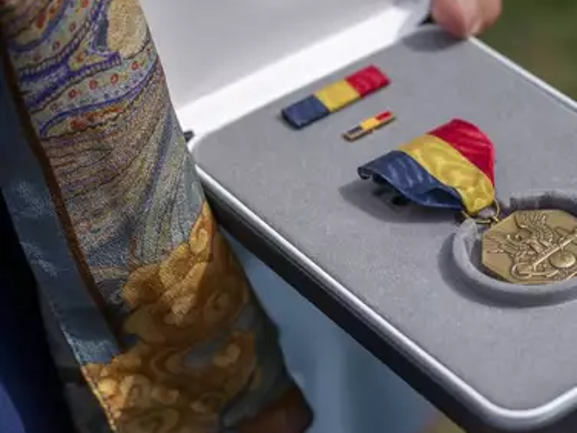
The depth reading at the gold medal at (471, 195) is 532 mm.
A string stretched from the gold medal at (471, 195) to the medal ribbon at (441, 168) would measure 12 mm.
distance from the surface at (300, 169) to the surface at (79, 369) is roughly 83 mm
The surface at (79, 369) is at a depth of 524 mm.
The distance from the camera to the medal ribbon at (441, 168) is 535 mm.
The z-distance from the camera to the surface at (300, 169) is 554 mm.
